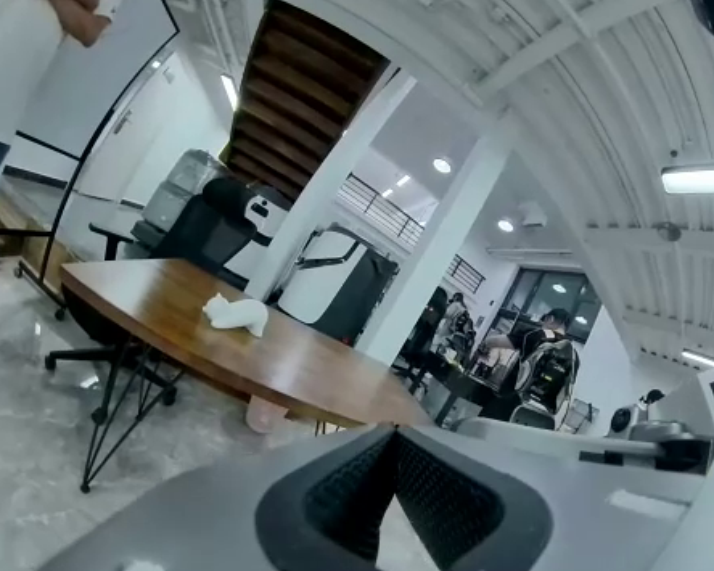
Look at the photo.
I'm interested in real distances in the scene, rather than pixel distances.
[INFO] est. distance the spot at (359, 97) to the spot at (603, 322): 6.6m.
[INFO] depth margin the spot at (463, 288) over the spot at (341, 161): 4.0m.
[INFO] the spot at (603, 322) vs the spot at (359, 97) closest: The spot at (359, 97).
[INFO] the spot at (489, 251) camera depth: 5.6m.
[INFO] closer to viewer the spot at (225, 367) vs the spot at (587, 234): The spot at (225, 367).
